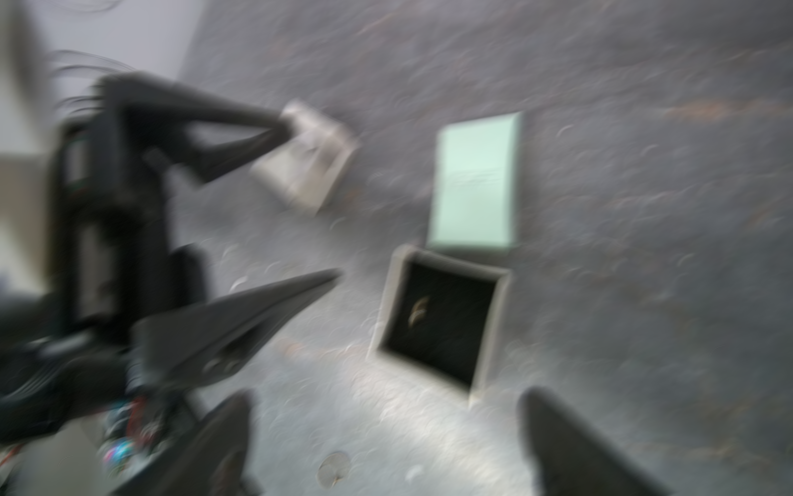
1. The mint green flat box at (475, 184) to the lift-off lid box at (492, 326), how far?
About 0.084 m apart.
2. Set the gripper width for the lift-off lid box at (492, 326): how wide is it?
Something like 0.075 m.
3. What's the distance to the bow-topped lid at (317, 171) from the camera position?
Estimated at 0.250 m.
